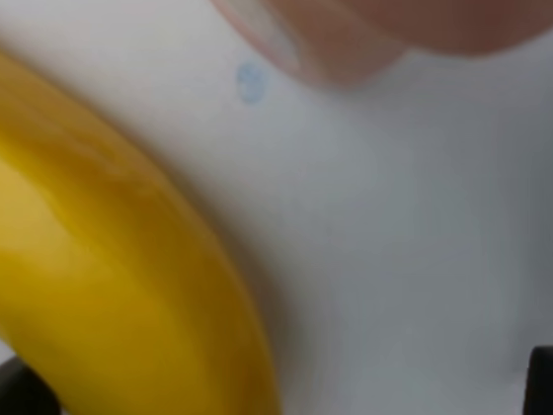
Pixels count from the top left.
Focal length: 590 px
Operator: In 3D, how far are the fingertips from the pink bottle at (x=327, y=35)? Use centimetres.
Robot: 6.9 cm.
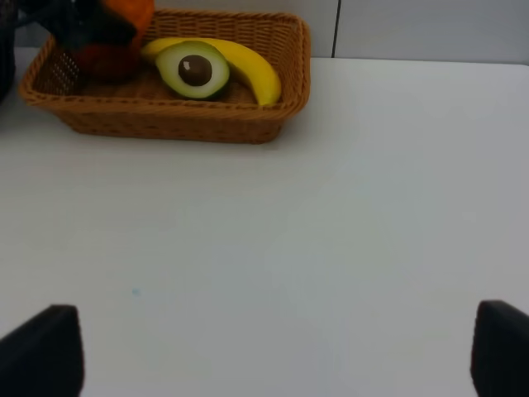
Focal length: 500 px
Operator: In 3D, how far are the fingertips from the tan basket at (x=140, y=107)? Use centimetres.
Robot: 40.6 cm.
